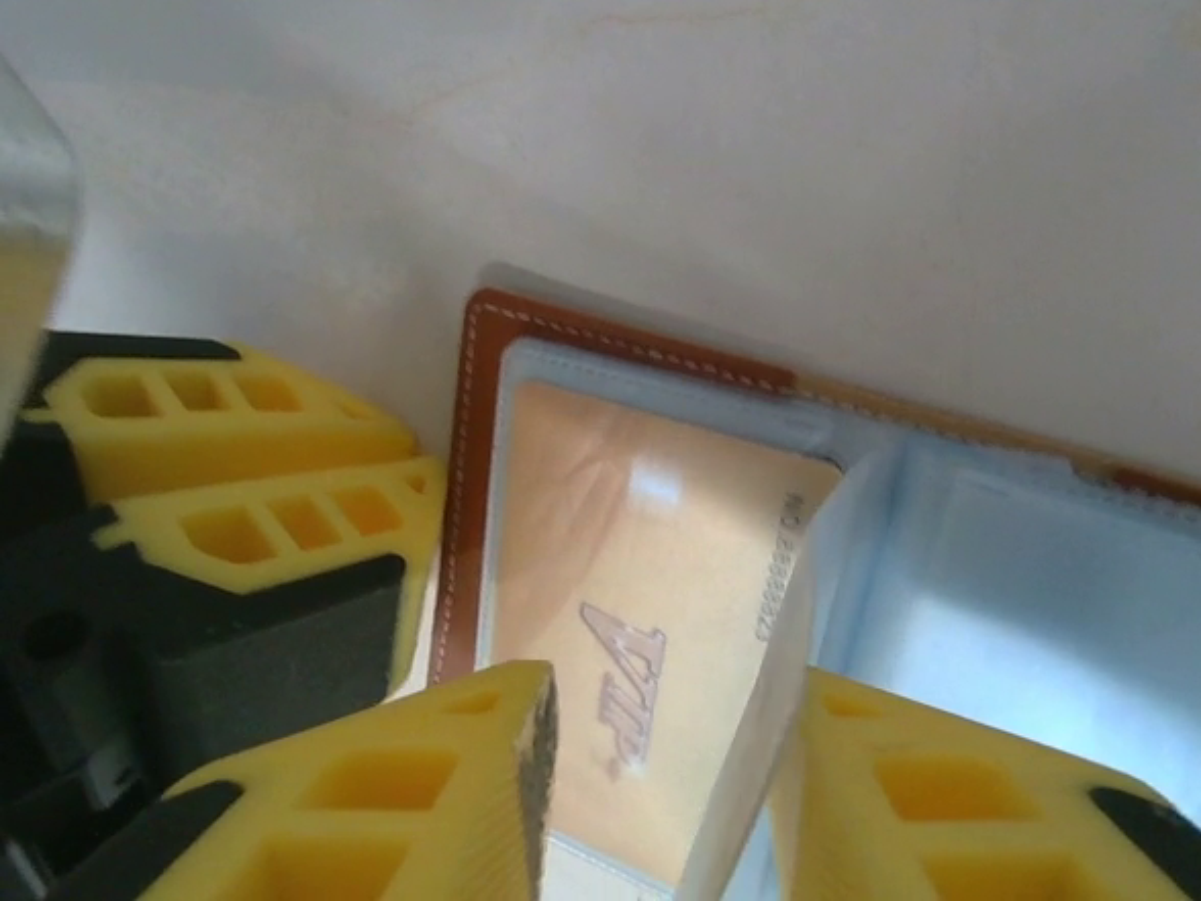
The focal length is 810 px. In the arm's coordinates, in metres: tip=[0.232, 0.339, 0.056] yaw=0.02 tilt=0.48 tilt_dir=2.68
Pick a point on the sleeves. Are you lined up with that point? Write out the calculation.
Sleeves: at (1063, 597)
Going straight down, the gripper lands at: (746, 587)
Gap right in the image ≈ 0.043 m
Gap up in the image ≈ 0.006 m
Image right, in the arm's axes = (cos(yaw), sin(yaw)) = (cos(0.02), sin(0.02)) = (1.000, 0.020)
Image up, in the arm's axes = (-sin(yaw), cos(yaw)) = (-0.020, 1.000)
Move = gap right × image right + gap up × image up = 0.043 × (1.000, 0.020) + 0.006 × (-0.020, 1.000) = (0.043, 0.007) m
Goal = tip + move = (0.232, 0.339) + (0.043, 0.007) = (0.275, 0.346) m
Distance to move = √(0.043² + 0.007²) = 0.044 m
Lined up (within 0.02 m)? 0.044 ≥ 0.02, so no
